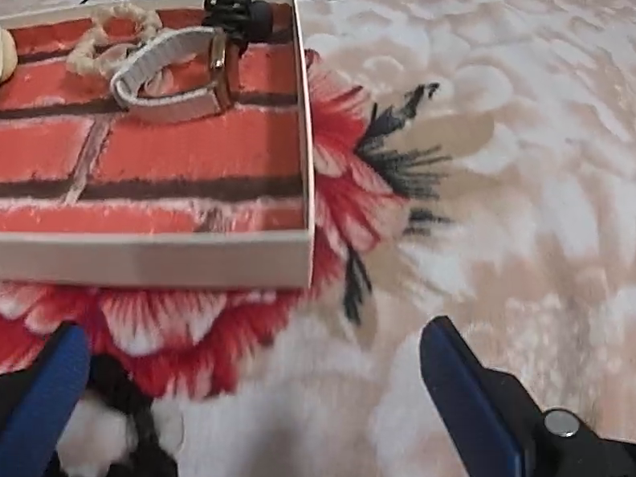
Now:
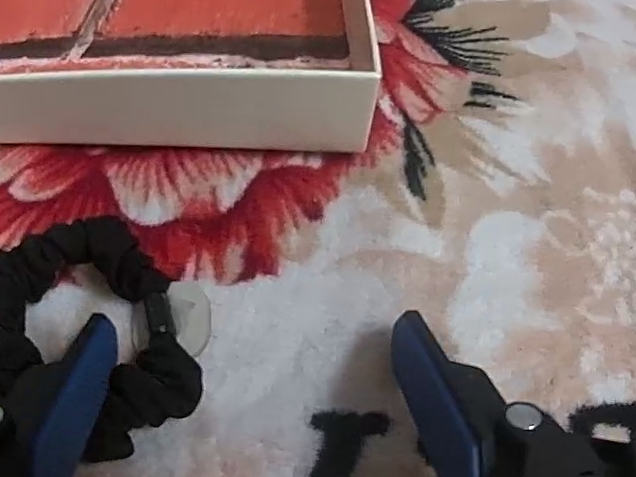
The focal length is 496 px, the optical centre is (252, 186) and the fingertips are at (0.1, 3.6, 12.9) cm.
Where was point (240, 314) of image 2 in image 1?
[208, 423]
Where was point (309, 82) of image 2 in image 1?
[261, 246]
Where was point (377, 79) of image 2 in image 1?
[313, 235]
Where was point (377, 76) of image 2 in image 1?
[313, 233]
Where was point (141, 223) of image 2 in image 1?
[131, 354]
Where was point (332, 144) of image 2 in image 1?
[283, 283]
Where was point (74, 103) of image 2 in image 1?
[72, 258]
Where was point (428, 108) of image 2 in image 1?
[370, 237]
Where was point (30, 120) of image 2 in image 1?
[39, 268]
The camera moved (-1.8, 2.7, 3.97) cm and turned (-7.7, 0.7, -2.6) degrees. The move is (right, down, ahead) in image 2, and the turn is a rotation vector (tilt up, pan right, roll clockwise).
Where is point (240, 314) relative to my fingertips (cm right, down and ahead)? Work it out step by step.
Match in image 1: (208, 423)
Lens distortion: too large to triangulate
Estimated depth ≈ 13.2 cm
Right of the camera = (x - centre x) × depth / focal length = (240 - 252) × 13.2 / 496 = -0.3 cm
Down from the camera = (y - centre y) × depth / focal length = (314 - 186) × 13.2 / 496 = 3.4 cm
From the fingertips = (right, down, depth) - fingertips = (-0.3, 3.4, 13.2) - (0.1, 3.6, 12.9) = (-0.4, -0.2, 0.3) cm
Between the fingers? yes
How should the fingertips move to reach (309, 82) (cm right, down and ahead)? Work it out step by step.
Match in image 1: (261, 246)
Lens distortion: small
With the camera's turn undone = (261, 246) rotated by (7.7, -0.7, 2.6) degrees = (254, 179)
Disparity in y = 179 - 82 = 97 px
Pixels from centre = 179 - 186 = -7 px
Depth = (focal length × move down - pixels from centre × move ahead) / disparity = (496 × 2.7 - (-7) × 3.97) / 97 = (1339.2 - (-27.79)) / 97 = 1366.99 / 97 = 14.1 cm
Right of the camera = (x - centre x) × depth / focal length = (309 - 252) × 14.1 / 496 = 1.6 cm
Down from the camera = (y - centre y) × depth / focal length = (82 - 186) × 14.1 / 496 = -3.0 cm
From the fingertips = (right, down, depth) - fingertips = (1.6, -3.0, 14.1) - (0.1, 3.6, 12.9) = (1.5, -6.6, 1.2) cm
Between the fingers? no
